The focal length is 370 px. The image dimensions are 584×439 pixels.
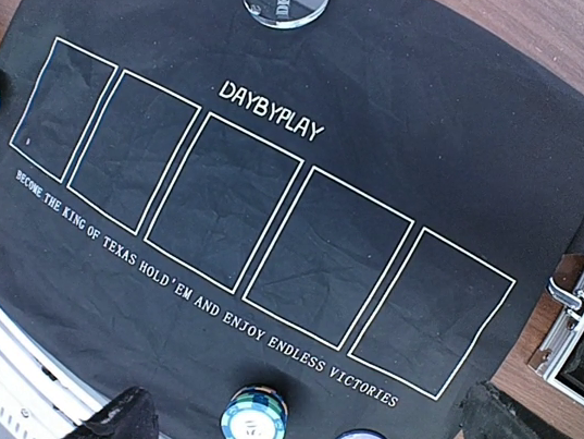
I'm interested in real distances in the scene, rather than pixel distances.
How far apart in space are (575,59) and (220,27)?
0.274m

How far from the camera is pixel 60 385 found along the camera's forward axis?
9.96 inches

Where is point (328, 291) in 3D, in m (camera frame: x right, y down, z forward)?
(0.023, 0.045, 0.227)

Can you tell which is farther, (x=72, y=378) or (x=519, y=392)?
(x=72, y=378)

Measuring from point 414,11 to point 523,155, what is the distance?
122 mm

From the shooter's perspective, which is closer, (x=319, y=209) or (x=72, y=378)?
(x=319, y=209)

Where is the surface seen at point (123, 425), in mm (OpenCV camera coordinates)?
(-44, 53, 78)

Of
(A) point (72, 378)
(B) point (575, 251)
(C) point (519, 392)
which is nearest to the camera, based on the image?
(B) point (575, 251)

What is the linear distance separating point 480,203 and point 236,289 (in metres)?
0.165

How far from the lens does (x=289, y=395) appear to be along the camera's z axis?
0.233m

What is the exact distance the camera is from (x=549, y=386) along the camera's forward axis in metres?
0.225

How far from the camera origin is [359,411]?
0.228m

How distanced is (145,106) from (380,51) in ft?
0.531

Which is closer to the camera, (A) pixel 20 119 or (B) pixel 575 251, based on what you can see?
(B) pixel 575 251

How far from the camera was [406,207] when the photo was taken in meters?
0.220

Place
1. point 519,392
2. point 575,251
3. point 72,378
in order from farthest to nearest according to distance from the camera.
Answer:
1. point 72,378
2. point 519,392
3. point 575,251

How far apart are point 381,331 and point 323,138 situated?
127 millimetres

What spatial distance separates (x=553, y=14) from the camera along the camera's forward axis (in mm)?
212

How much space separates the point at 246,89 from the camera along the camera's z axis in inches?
8.97

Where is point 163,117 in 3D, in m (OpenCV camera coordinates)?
(-0.087, -0.068, 0.232)

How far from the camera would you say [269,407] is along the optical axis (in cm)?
20.4

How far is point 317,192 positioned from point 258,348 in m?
0.108

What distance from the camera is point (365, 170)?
8.75 inches
